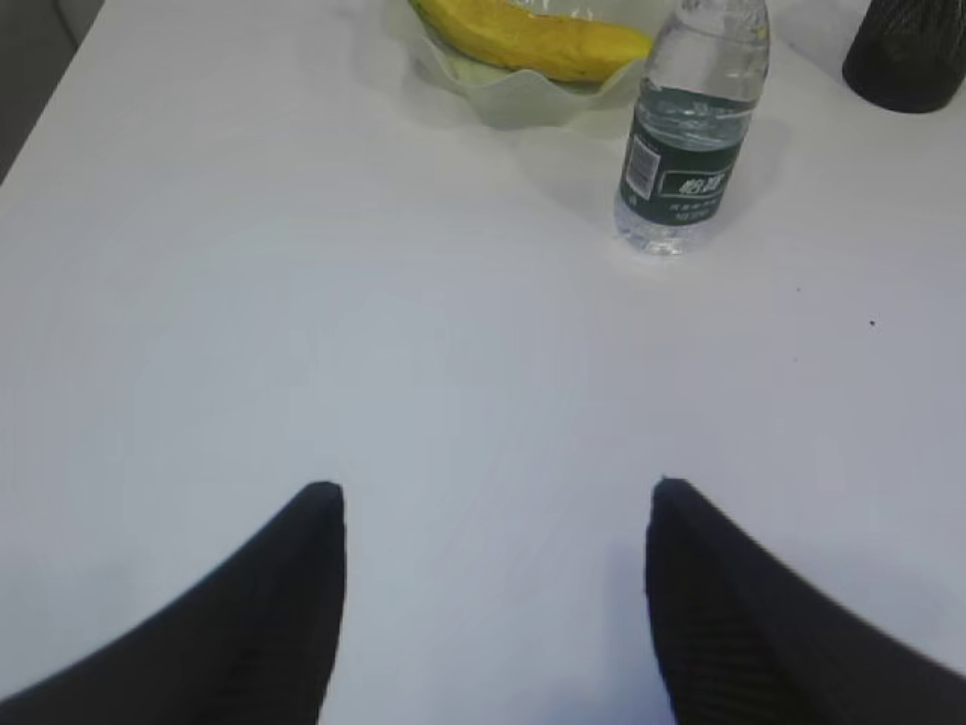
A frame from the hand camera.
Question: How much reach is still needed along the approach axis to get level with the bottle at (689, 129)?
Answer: 28.6 cm from the fingertips.

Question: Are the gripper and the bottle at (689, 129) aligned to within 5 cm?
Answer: no

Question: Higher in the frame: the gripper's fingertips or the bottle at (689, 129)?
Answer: In the frame, the bottle at (689, 129) appears higher than the gripper's fingertips.

